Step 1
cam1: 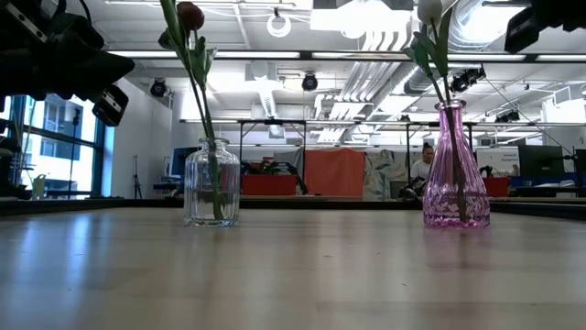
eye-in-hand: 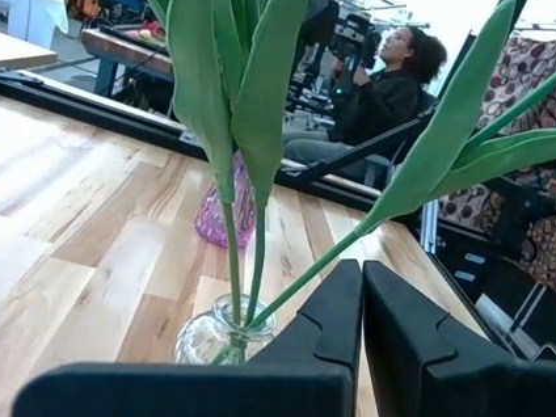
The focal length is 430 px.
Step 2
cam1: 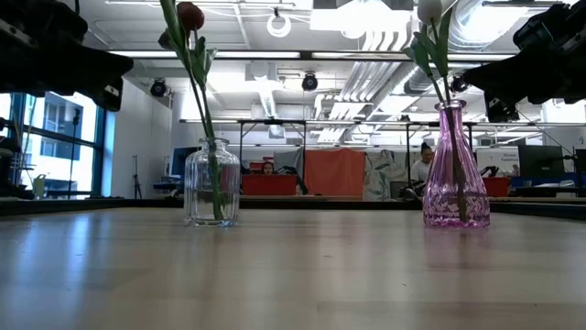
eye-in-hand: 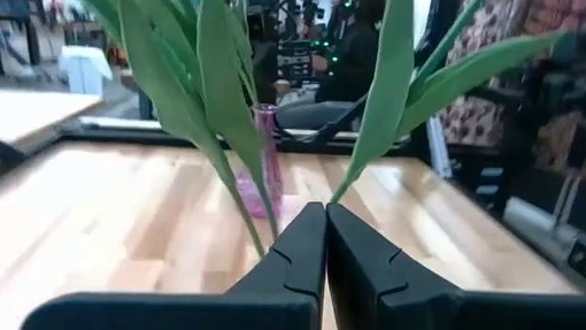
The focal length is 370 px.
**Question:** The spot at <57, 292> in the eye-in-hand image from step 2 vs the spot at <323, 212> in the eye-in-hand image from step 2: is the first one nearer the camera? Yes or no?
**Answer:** No.

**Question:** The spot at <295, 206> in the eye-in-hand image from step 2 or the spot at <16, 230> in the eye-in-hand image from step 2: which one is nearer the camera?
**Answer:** The spot at <16, 230> in the eye-in-hand image from step 2.

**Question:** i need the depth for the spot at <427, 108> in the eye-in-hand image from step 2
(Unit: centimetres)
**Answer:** 17.3 cm.

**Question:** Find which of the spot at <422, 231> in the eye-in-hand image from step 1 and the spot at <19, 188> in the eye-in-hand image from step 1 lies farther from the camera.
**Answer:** The spot at <422, 231> in the eye-in-hand image from step 1.

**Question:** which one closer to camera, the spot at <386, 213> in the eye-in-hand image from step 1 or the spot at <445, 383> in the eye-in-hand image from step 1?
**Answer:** The spot at <445, 383> in the eye-in-hand image from step 1.

